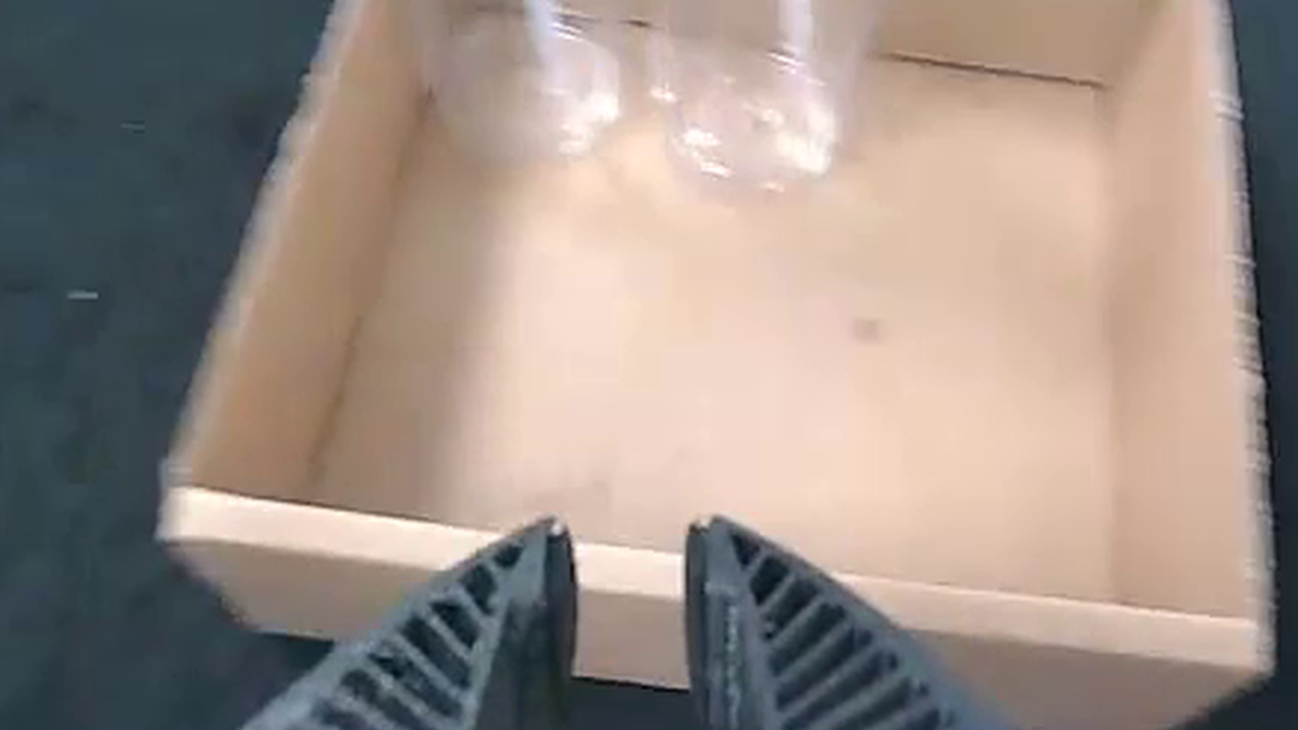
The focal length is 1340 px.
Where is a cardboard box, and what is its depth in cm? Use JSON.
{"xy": [959, 367], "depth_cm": 26.1}
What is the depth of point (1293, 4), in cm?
33.1
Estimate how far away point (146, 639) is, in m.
0.231
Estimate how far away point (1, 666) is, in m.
0.229
